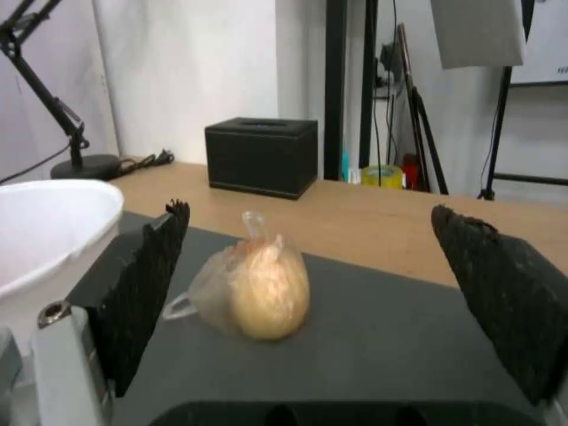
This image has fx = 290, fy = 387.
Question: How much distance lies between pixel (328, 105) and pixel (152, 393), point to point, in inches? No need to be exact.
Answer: roughly 25 in

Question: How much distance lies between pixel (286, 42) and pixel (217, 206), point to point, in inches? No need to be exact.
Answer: roughly 13 in

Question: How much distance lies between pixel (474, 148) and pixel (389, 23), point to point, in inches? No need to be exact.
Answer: roughly 40 in

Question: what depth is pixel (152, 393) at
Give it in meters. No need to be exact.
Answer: roughly 0.22 m

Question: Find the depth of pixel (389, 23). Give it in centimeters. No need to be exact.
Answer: roughly 233 cm

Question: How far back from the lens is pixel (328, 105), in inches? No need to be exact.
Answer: roughly 29 in

